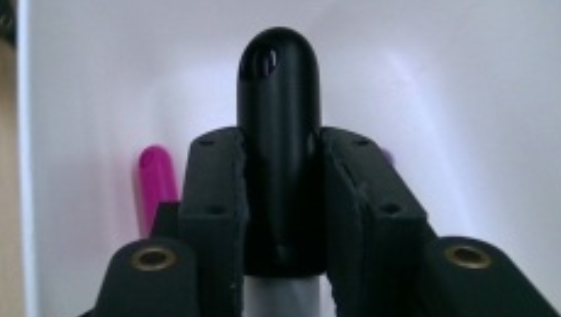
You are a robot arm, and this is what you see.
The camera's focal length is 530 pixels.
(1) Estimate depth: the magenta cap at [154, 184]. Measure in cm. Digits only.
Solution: 23
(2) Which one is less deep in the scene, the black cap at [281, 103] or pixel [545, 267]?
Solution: black cap at [281, 103]
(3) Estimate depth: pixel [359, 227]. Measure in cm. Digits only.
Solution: 8
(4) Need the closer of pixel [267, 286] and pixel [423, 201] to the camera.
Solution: pixel [267, 286]
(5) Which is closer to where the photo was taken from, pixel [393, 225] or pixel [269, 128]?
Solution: pixel [393, 225]
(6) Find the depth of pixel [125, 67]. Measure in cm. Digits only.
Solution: 23
